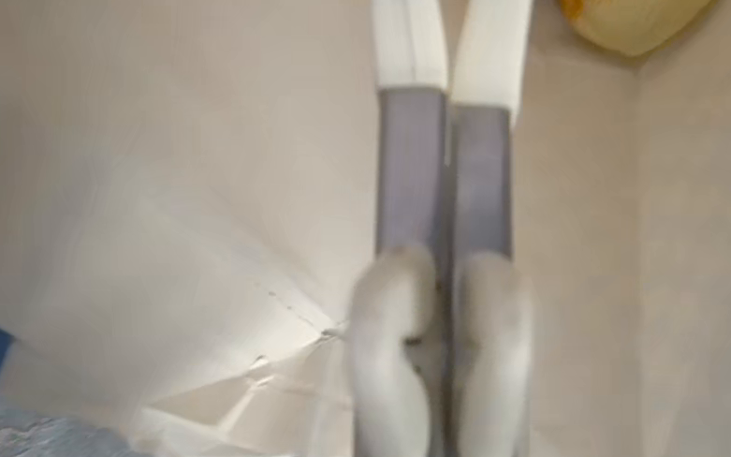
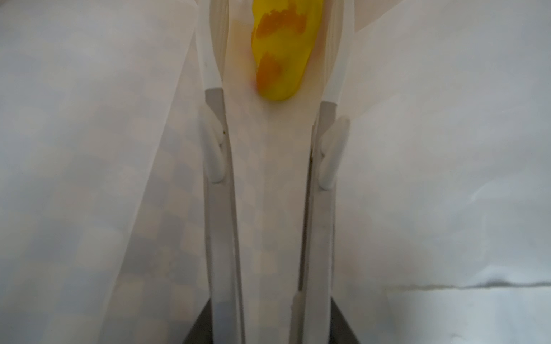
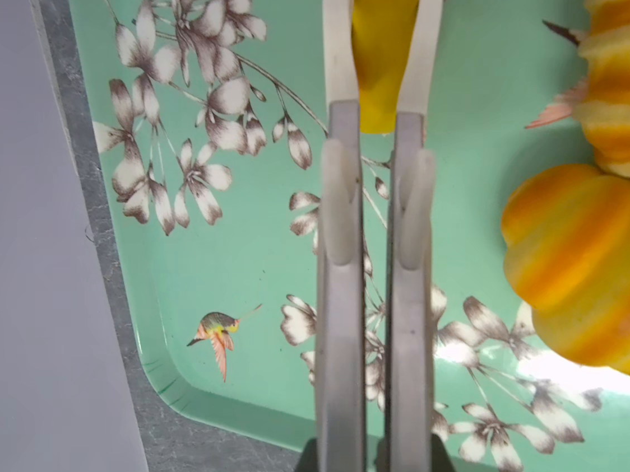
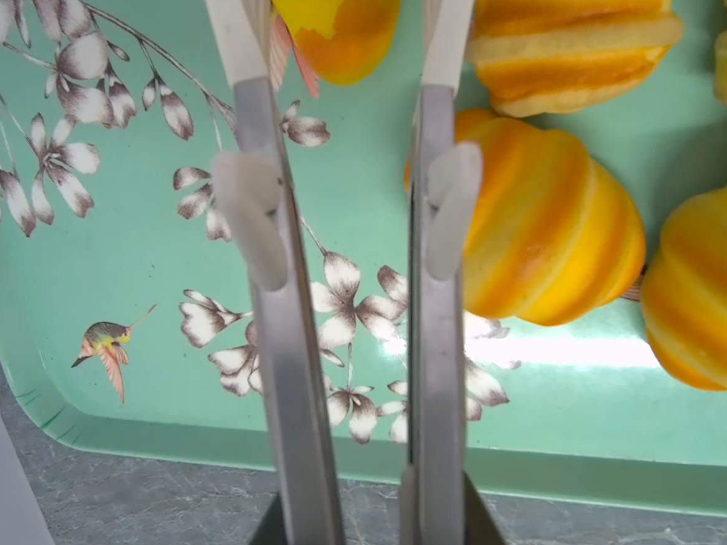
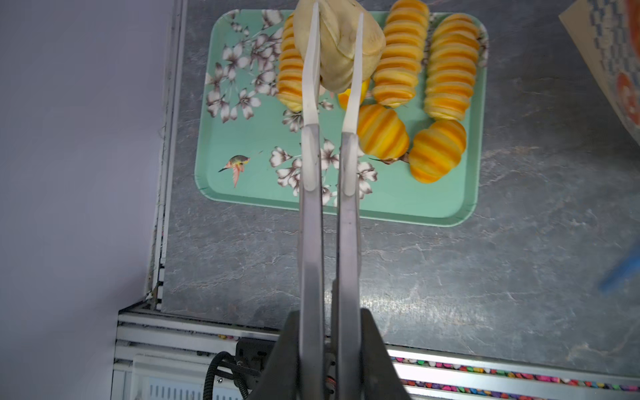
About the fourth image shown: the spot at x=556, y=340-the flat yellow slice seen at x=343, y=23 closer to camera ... flat yellow slice seen at x=343, y=23
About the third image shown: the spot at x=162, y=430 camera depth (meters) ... 0.349
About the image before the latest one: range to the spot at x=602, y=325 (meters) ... 0.182
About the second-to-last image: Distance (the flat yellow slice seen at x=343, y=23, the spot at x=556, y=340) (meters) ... 0.151
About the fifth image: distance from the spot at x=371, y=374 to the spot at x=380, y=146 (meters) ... 0.292
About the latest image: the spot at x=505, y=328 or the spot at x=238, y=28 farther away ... spot at x=238, y=28
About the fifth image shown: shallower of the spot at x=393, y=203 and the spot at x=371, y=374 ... spot at x=371, y=374
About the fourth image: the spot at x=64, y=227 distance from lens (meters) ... 0.234
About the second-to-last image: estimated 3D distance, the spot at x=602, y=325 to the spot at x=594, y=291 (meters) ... 0.051
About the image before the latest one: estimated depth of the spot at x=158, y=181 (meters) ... 0.210
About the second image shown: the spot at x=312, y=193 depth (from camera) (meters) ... 0.077
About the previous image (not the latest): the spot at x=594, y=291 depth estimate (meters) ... 0.141
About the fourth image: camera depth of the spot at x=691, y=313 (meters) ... 0.141
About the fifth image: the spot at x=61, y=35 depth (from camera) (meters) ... 0.299
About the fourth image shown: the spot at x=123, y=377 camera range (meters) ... 0.261
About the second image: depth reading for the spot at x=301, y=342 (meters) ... 0.067
